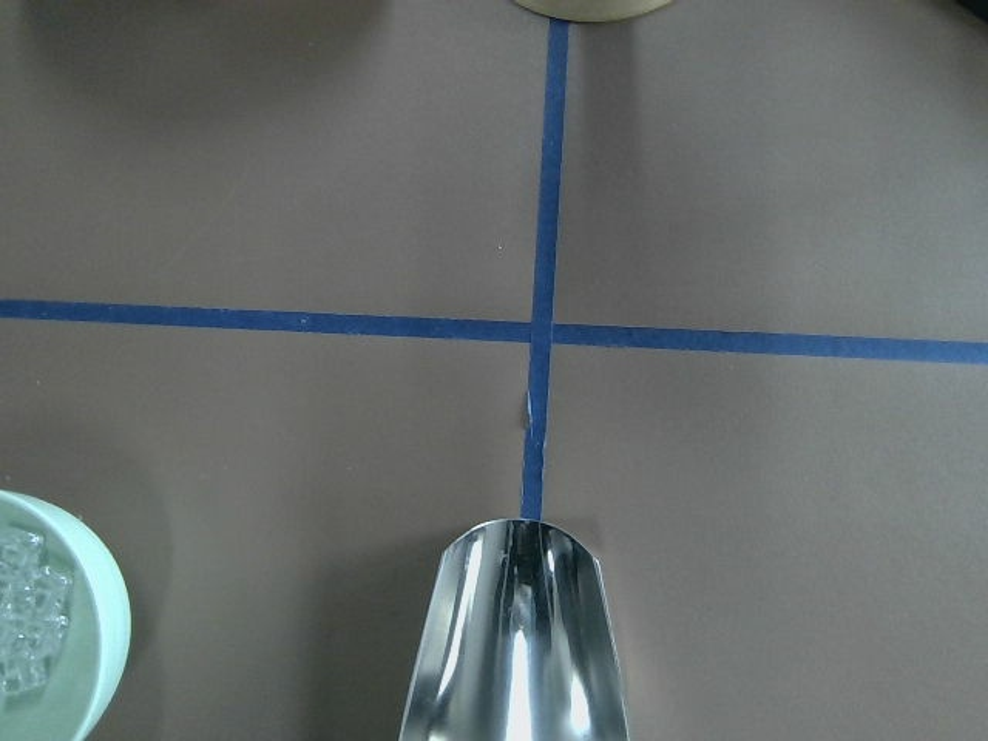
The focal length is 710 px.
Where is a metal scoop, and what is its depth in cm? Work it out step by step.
Pixel: (516, 664)
Endpoints: (423, 630), (610, 630)
Size in the image = 610 − 423 = 187 px
Real size ≈ 8.4 cm
Distance = focal length × real size / size in the image = 710 × 8.4 / 187 = 31.9 cm
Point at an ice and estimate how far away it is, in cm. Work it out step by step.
Pixel: (36, 590)
Endpoints: (36, 534), (36, 689)
Size in the image = 689 − 534 = 155 px
Real size ≈ 7.6 cm
Distance = focal length × real size / size in the image = 710 × 7.6 / 155 = 34.8 cm
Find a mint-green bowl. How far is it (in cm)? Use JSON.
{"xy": [64, 710], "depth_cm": 34.6}
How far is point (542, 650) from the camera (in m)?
0.31
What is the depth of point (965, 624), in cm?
32.1
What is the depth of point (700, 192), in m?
0.35
